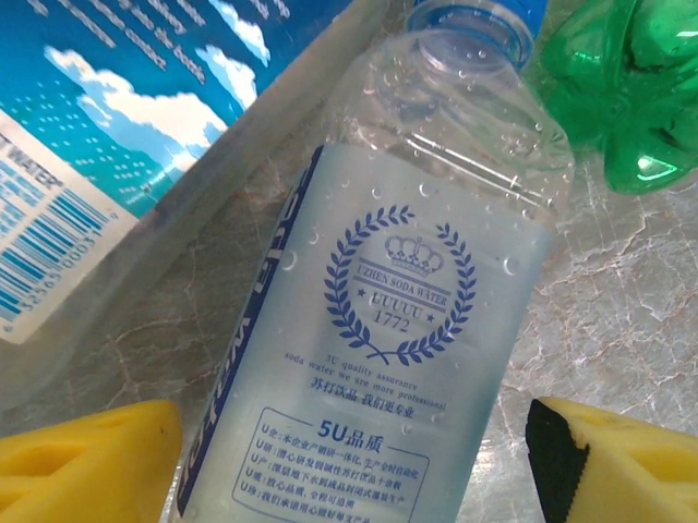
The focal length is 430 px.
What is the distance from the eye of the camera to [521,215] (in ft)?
0.284

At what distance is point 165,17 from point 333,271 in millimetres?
51

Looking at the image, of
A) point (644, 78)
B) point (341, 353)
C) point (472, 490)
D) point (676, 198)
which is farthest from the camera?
point (676, 198)

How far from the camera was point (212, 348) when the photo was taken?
0.124 m

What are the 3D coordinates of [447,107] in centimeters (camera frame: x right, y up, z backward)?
(2.1, 3.1, -8.6)

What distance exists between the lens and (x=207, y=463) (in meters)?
0.080

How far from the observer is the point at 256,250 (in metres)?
0.127

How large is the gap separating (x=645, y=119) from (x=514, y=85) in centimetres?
4.8

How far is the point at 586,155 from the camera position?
0.513 ft

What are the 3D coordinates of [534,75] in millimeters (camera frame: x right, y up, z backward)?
(62, 60, -138)

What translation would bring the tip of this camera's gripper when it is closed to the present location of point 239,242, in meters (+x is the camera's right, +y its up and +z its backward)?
(-0.032, 0.041, -0.032)

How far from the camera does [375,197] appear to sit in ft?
0.261

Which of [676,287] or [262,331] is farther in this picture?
[676,287]

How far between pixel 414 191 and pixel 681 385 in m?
0.164

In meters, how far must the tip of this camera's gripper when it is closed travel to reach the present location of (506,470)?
0.089

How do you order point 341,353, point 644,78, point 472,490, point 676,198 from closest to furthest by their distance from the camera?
point 341,353 < point 644,78 < point 472,490 < point 676,198

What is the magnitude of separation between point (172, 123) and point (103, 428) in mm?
56

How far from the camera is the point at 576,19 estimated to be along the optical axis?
118 millimetres

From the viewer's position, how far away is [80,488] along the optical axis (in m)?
0.063

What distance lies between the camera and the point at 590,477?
7.0 centimetres

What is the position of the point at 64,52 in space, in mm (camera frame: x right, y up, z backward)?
(-43, 33, -66)

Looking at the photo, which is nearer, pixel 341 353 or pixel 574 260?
pixel 341 353

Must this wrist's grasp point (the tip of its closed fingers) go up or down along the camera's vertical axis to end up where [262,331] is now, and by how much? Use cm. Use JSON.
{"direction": "up", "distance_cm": 2.2}

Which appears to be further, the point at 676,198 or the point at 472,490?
the point at 676,198

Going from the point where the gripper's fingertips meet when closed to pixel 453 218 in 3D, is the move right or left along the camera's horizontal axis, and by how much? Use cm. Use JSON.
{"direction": "right", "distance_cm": 2.0}

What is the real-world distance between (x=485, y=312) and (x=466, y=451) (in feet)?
0.093

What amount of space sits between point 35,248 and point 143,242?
1.9cm
